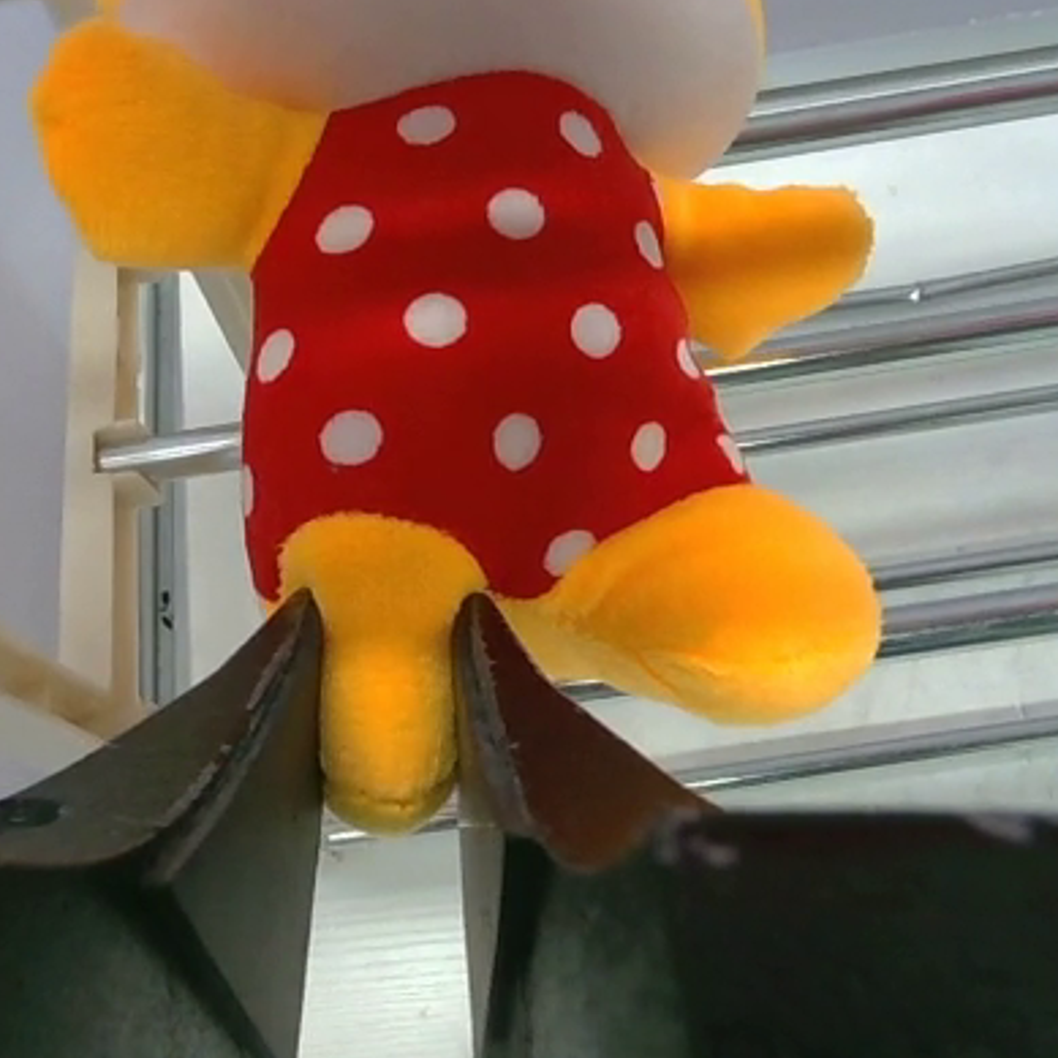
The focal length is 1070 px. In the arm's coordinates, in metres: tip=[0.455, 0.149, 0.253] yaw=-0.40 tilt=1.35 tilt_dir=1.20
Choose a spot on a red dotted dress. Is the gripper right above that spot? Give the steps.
Red dotted dress: pixel (474, 371)
Going straight down, the gripper lands at: (399, 613)
Offset right in the picture ~ 0.012 m
Offset up in the picture ~ 0.028 m
Picture right, in the arm's axes = (cos(yaw), sin(yaw)) = (cos(-0.40), sin(-0.40)) = (0.921, -0.389)
Picture up, in the arm's axes = (-sin(yaw), cos(yaw)) = (0.389, 0.921)
Move = offset right * picture right + offset up * picture up = 0.012 * (0.921, -0.389) + 0.028 * (0.389, 0.921) = (0.022, 0.021) m
Target = tip + move = (0.455, 0.149) + (0.022, 0.021) = (0.477, 0.170) m
Distance to move = sqrt(0.022**2 + 0.021**2) = 0.030 m
Lined up (within 0.02 m)? 0.030 >= 0.02, so no
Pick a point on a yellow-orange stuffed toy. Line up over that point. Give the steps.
Yellow-orange stuffed toy: pixel (444, 126)
Going straight down, the gripper lands at: (399, 613)
Offset right in the picture ~ 0.008 m
Offset up in the picture ~ 0.066 m
Picture right, in the arm's axes = (cos(yaw), sin(yaw)) = (cos(-0.40), sin(-0.40)) = (0.921, -0.389)
Picture up, in the arm's axes = (-sin(yaw), cos(yaw)) = (0.389, 0.921)
Move = offset right * picture right + offset up * picture up = 0.008 * (0.921, -0.389) + 0.066 * (0.389, 0.921) = (0.033, 0.058) m
Target = tip + move = (0.455, 0.149) + (0.033, 0.058) = (0.488, 0.207) m
Distance to move = sqrt(0.033**2 + 0.058**2) = 0.067 m
Lined up to begin with (within 0.02 m)? 0.067 >= 0.02, so no
